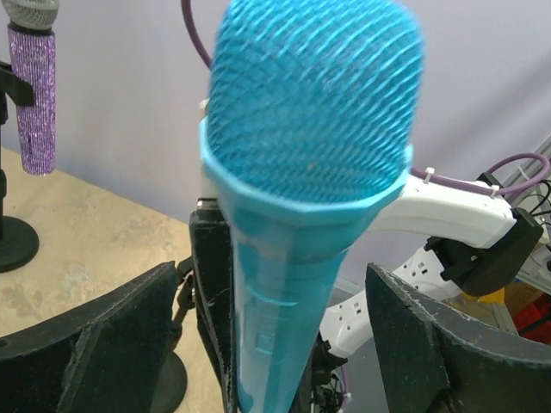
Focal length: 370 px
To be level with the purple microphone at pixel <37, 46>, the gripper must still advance 30.3 cm.
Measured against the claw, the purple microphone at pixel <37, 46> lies left.
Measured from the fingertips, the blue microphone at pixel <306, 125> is 8.8 cm away.
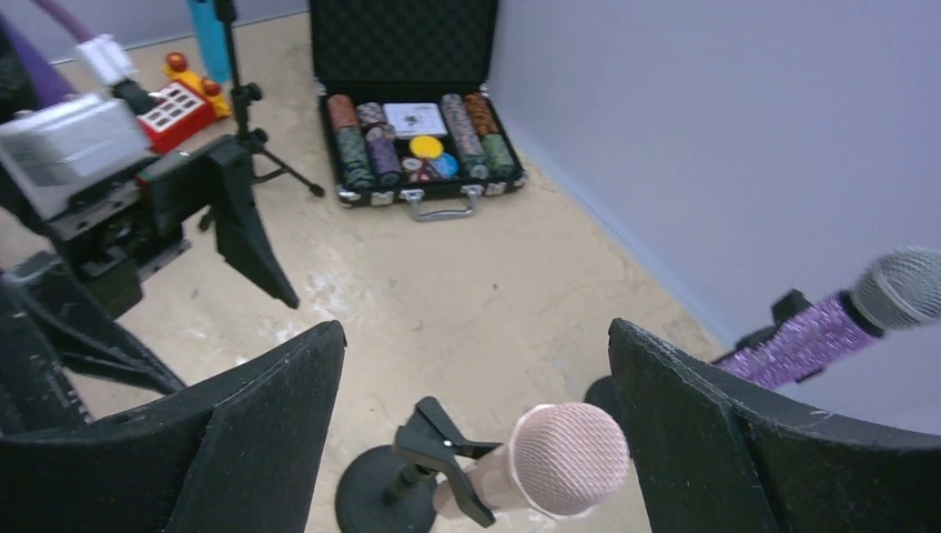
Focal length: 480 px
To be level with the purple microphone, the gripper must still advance 11.2 cm.
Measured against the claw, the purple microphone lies right.
